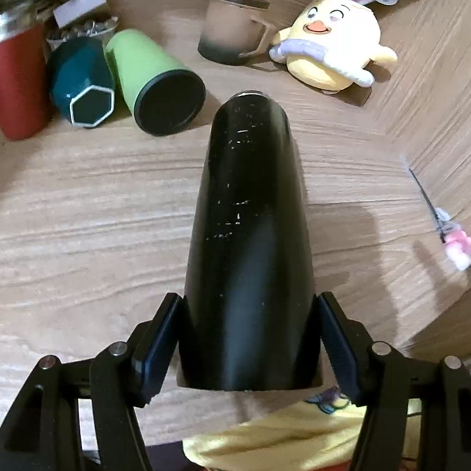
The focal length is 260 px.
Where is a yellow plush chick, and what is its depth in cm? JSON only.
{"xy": [331, 47], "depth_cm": 28.9}
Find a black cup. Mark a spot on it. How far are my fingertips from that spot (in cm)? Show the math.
Where the fingertips would meet: at (249, 299), depth ≈ 13.1 cm
Black cup: at (249, 254), depth ≈ 10.1 cm
Forward = object depth - fingertip depth = 10.1 - 13.1 = -3.0 cm
Right of the fingertips ≈ 0.0 cm
Down from the fingertips ≈ -2.6 cm
Straight-line distance = √(forward² + right² + down²) = √((-3.0)² + 0.0² + (-2.6)²) = 4.0 cm
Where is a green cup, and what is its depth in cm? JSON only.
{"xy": [153, 85], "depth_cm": 16.6}
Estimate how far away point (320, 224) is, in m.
0.209
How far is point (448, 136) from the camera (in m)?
0.263
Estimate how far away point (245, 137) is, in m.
0.146
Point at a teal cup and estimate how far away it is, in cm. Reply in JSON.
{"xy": [82, 81], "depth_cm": 15.5}
